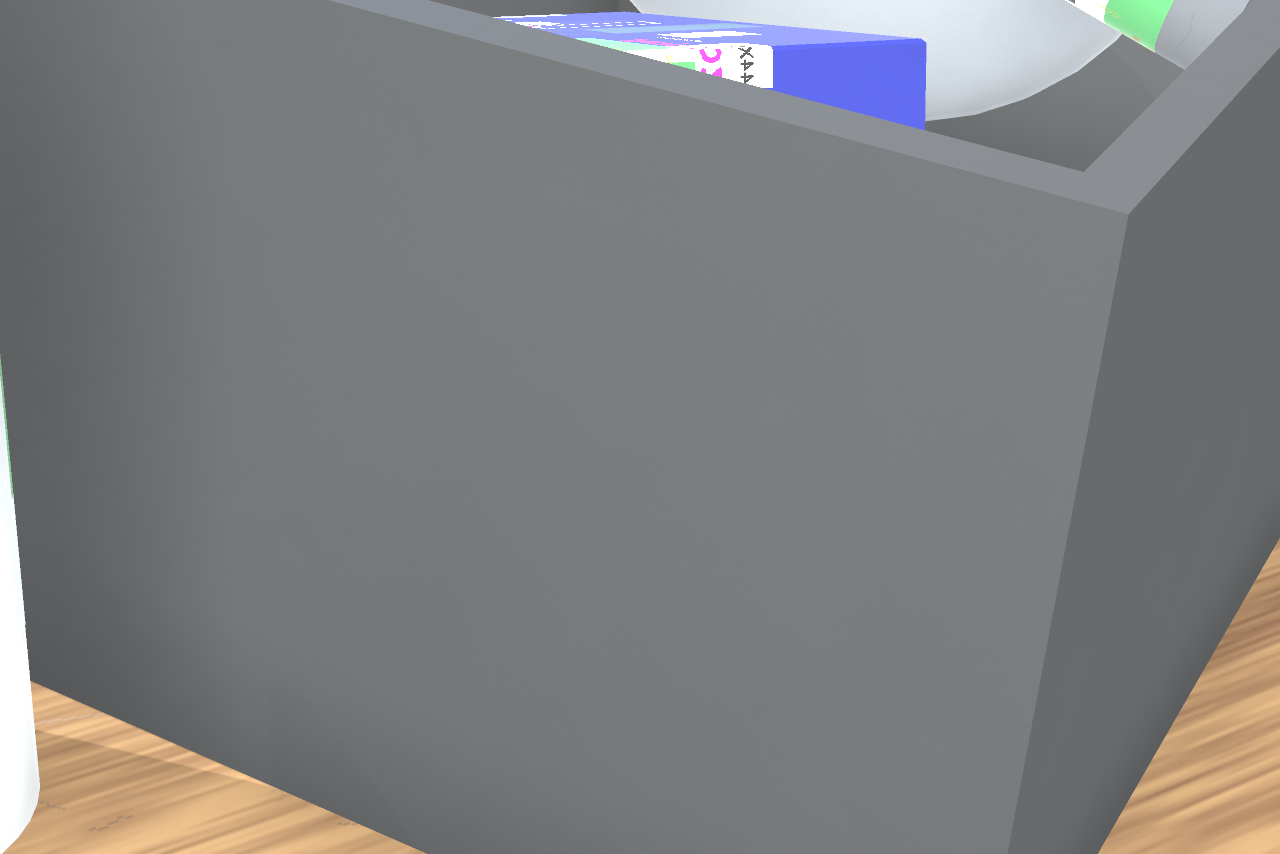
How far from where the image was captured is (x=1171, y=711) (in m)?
0.49

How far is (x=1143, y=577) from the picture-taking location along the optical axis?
1.338ft

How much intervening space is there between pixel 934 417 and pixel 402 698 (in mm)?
134

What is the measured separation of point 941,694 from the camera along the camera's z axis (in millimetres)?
364

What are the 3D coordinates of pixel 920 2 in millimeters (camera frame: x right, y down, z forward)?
(69, -104, 555)

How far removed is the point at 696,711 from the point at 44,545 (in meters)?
0.15

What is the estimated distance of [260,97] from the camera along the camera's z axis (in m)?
0.38

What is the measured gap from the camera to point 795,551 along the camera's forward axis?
0.37 m

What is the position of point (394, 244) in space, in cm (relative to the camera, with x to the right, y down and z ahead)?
(-4.1, -3.1, 38.0)

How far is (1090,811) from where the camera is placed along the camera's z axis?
43.2 centimetres

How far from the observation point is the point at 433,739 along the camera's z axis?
42.8 centimetres

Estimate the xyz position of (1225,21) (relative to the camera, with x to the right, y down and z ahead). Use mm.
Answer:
(134, -93, 520)

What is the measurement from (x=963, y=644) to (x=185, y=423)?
156mm

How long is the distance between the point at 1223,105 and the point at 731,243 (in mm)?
79

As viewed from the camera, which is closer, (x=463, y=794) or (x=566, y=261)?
(x=566, y=261)

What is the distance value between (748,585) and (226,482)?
0.11 m

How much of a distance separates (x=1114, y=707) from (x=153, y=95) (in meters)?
0.21

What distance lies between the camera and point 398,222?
0.38 m

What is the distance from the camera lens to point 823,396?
351mm

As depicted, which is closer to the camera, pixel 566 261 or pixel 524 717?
pixel 566 261
